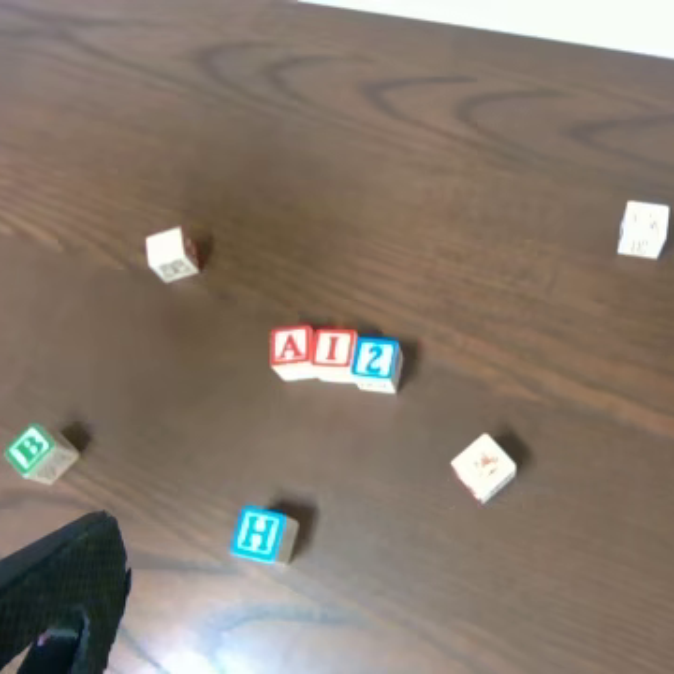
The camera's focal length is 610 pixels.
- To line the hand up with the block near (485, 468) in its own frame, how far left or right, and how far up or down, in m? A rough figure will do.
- It's 0.05 meters to the right and 0.17 meters down in the gripper's frame.
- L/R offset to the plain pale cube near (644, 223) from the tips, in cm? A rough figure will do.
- It comes to 17 centimeters to the right.
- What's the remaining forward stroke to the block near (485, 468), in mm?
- 246 millimeters from the fingertips.
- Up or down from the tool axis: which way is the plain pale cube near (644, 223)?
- Move down.
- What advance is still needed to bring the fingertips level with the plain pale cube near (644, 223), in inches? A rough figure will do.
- 15 inches along the approach axis.
